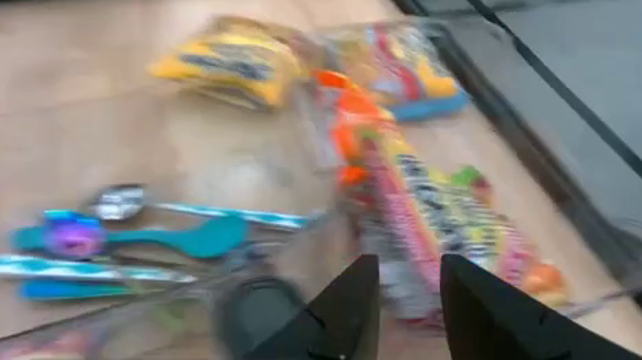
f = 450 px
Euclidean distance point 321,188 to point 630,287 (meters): 0.258
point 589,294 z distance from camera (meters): 0.316
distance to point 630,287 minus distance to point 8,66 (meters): -0.161
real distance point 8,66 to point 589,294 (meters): 0.576
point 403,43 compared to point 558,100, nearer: point 403,43
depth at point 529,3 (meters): 2.165
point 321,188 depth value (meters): 0.382
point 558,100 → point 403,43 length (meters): 1.555
